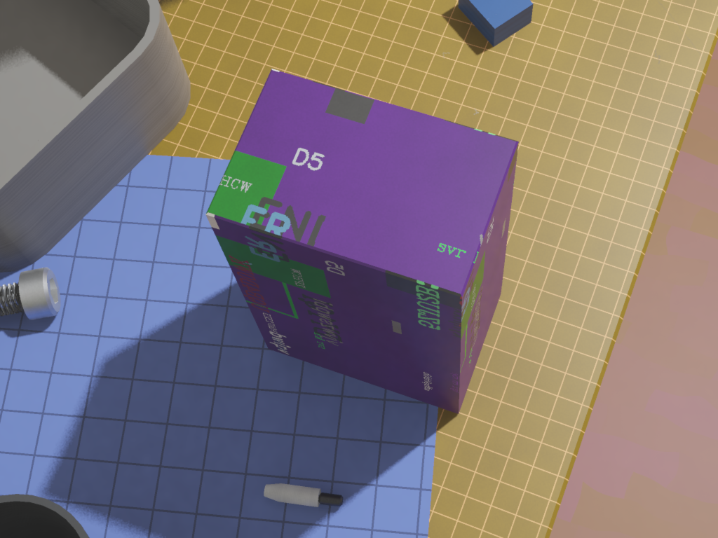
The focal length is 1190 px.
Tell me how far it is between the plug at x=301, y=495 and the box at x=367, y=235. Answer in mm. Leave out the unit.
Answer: 174
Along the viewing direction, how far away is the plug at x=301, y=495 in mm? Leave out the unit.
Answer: 552
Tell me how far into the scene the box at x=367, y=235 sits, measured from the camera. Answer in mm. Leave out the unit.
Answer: 427
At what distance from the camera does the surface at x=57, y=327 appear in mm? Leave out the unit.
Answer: 600
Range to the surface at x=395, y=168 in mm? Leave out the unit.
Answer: 437
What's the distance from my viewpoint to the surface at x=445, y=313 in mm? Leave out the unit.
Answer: 440
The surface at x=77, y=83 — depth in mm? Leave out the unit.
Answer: 649
